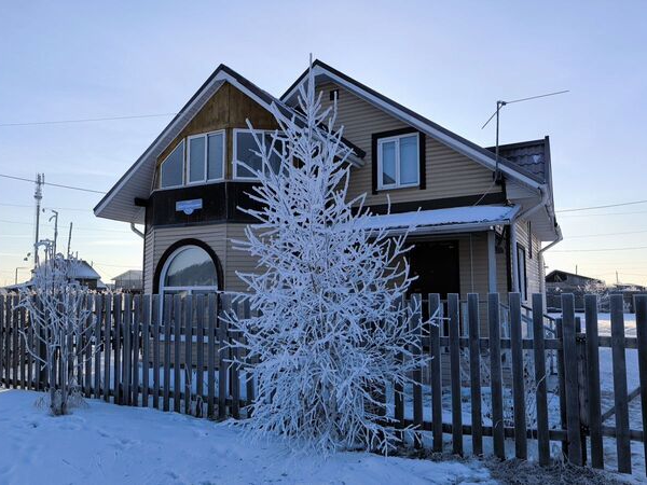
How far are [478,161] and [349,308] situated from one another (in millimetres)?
7754

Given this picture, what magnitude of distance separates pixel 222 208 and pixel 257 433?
7.44 metres

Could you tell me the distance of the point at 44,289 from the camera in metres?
6.51

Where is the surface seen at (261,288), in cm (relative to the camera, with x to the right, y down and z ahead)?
(-62, 46, 476)

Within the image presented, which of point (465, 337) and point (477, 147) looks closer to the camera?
point (465, 337)

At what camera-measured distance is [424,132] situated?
11.7 m

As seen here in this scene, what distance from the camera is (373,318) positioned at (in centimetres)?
456

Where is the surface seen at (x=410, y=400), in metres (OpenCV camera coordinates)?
(1.23, 2.23, 6.65)

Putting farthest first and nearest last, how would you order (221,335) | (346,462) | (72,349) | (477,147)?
1. (477,147)
2. (72,349)
3. (221,335)
4. (346,462)

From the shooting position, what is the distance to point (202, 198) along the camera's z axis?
11.8 m

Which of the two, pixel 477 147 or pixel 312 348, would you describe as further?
pixel 477 147

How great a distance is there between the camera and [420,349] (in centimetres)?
489

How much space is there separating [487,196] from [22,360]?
9.77 meters

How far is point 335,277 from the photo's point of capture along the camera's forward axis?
4596 millimetres

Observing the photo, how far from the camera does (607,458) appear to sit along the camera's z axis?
4621 millimetres

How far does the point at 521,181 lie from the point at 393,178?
3.24m

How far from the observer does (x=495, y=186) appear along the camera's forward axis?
1092 centimetres

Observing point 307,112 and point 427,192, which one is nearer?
point 307,112

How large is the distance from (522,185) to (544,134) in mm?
4994

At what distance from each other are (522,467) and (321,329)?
2.16 metres

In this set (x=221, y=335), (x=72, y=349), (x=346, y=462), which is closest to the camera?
(x=346, y=462)

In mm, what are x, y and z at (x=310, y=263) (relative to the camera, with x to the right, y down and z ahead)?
(-130, 205, 4600)

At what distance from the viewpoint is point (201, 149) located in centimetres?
1213
